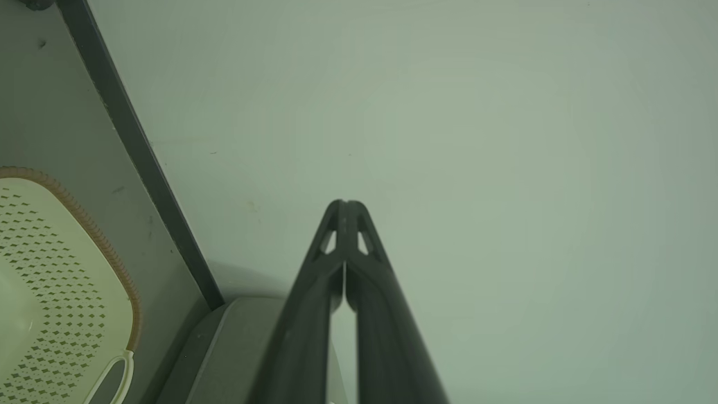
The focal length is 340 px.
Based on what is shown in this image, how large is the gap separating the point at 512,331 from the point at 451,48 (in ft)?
2.069

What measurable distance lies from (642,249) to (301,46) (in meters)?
0.719

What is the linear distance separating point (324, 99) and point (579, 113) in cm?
40.1

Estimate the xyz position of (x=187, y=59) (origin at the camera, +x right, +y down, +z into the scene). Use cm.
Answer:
(-26.8, -22.4, 50.9)

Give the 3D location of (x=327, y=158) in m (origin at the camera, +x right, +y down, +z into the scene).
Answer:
(-0.055, -0.077, 0.600)

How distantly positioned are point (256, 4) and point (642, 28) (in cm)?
54.2

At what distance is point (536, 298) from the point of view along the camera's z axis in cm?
73.0

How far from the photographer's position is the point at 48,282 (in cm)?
39.5

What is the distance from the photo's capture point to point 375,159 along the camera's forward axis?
599 millimetres

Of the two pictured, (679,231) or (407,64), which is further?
(679,231)

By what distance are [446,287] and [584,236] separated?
28.0 cm

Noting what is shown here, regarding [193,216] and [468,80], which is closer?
[468,80]

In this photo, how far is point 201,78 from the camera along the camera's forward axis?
52.5 cm

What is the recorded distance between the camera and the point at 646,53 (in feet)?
1.580

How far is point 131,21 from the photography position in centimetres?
48.0

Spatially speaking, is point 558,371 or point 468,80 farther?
point 558,371

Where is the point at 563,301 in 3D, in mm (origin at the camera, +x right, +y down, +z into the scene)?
(432, 209, 721)

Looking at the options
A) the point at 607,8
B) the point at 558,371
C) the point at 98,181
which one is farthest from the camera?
the point at 558,371

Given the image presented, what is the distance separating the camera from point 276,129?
57.2cm

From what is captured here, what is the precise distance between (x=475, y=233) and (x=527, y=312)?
9.80 inches

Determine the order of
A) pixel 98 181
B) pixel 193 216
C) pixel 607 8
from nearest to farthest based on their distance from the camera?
pixel 607 8, pixel 98 181, pixel 193 216

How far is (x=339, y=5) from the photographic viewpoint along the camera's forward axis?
46.9 centimetres

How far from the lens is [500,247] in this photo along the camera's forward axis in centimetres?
67.3
